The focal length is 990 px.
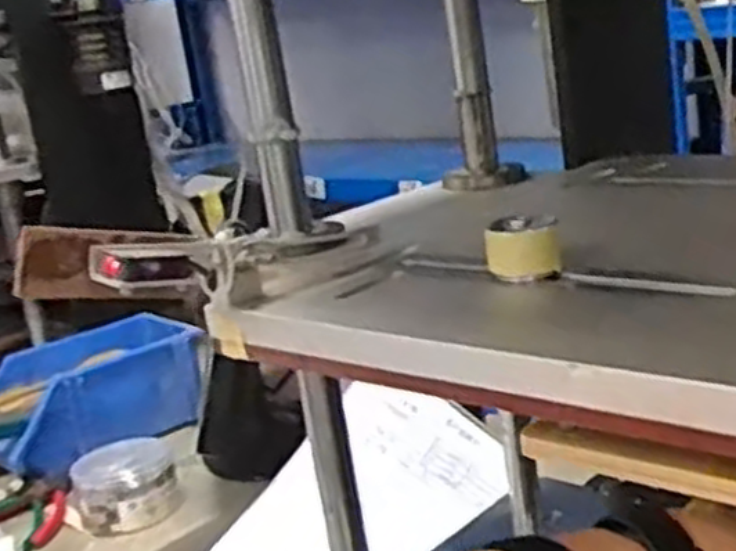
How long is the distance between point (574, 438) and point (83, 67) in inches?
44.19

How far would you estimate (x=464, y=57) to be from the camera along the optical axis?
27.11 inches

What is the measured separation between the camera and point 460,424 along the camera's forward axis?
0.916 metres

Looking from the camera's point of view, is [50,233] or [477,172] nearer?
[50,233]

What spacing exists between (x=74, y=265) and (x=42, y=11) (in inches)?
42.52

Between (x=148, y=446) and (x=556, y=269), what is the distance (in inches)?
30.88

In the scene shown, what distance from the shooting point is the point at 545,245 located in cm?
45.8

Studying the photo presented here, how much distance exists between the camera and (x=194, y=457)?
3.880 feet

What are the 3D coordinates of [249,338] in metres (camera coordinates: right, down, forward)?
(-0.053, 0.029, 0.484)

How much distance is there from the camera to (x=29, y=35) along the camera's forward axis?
4.656ft

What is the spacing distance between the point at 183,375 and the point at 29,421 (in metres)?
0.184

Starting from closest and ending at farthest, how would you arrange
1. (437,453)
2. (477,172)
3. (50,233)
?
(50,233)
(477,172)
(437,453)

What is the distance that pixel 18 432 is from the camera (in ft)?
3.867

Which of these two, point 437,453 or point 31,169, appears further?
point 31,169

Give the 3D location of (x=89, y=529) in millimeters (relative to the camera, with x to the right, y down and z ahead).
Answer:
(-270, 251, 1052)

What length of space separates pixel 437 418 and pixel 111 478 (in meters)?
0.382

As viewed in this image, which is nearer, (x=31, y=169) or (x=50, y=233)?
(x=50, y=233)

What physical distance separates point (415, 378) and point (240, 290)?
127 millimetres

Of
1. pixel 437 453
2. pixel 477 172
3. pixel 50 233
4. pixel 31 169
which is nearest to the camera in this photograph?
pixel 50 233

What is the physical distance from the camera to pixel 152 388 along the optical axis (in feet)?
4.190

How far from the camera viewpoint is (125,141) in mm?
1555

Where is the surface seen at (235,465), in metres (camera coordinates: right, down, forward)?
(-0.133, 0.199, 1.086)

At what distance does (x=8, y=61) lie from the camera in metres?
1.456
